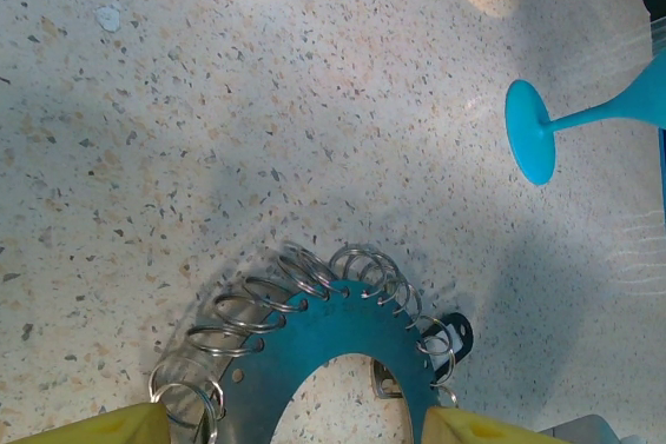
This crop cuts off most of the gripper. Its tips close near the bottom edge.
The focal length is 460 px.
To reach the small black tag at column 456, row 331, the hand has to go right.
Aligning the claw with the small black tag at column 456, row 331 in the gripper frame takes 80 millimetres to the right and 61 millimetres down.
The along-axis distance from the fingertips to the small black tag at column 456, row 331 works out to 121 millimetres.
